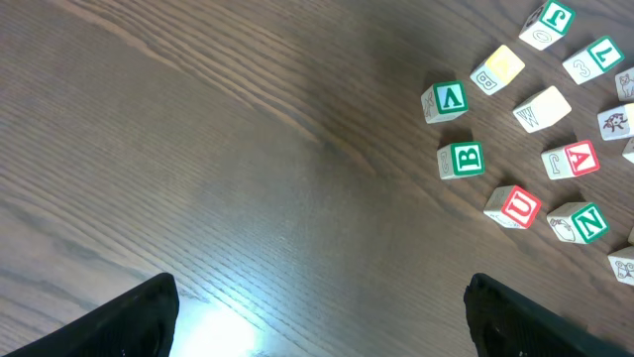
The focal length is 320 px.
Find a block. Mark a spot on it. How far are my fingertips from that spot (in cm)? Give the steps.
Where the fingertips would meet: pixel (315, 293), depth ~ 9.5 cm
Block: pixel (500, 67), depth ~ 30.7 cm
Ahead = object depth - fingertip depth = 30.7 - 9.5 = 21.2 cm
Right of the fingertips ~ 17.6 cm
Down from the fingertips ~ -14.0 cm
Total distance = sqrt(ahead**2 + right**2 + down**2) = sqrt(21.2**2 + 17.6**2 + (-14.0)**2) = 30.9 cm
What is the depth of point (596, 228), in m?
0.29
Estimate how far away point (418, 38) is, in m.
0.34
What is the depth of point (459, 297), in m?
0.31
